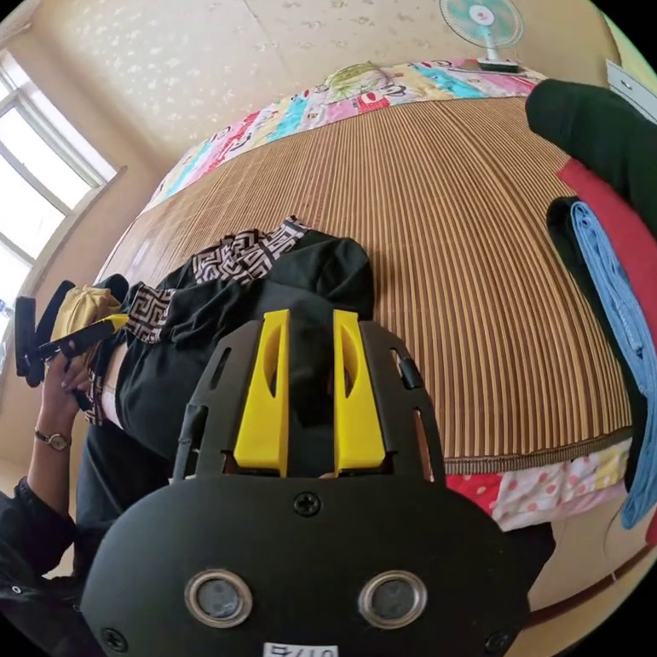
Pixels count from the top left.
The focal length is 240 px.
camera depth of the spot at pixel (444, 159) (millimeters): 348
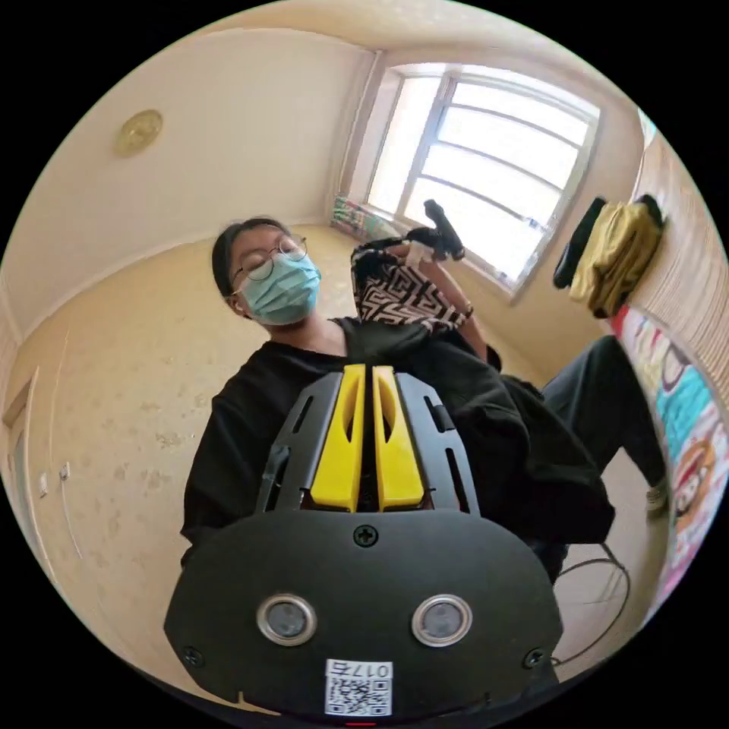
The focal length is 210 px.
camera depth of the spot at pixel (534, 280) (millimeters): 1277
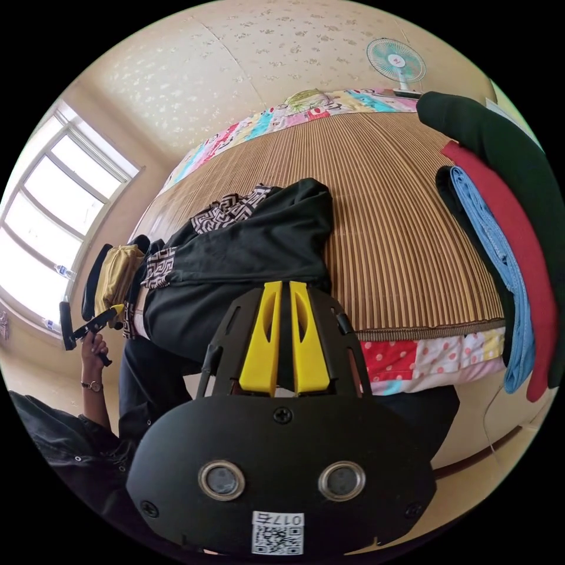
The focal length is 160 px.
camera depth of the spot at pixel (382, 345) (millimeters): 169
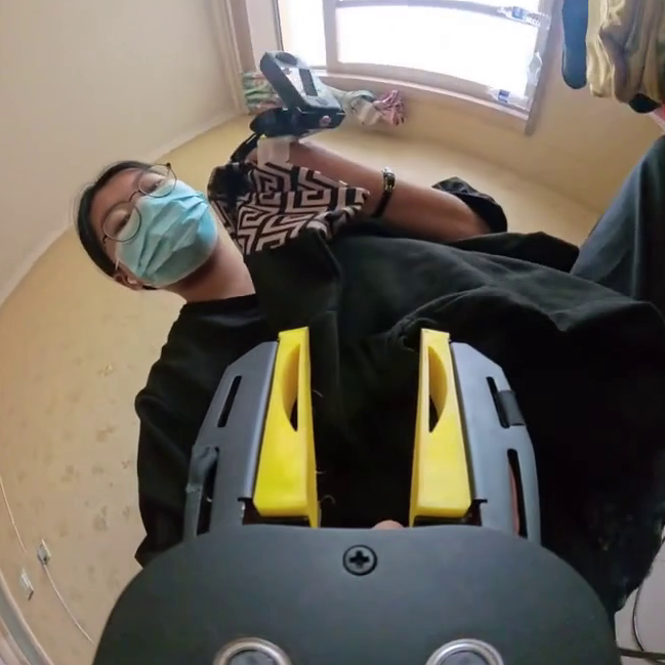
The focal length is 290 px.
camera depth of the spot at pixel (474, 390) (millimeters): 82
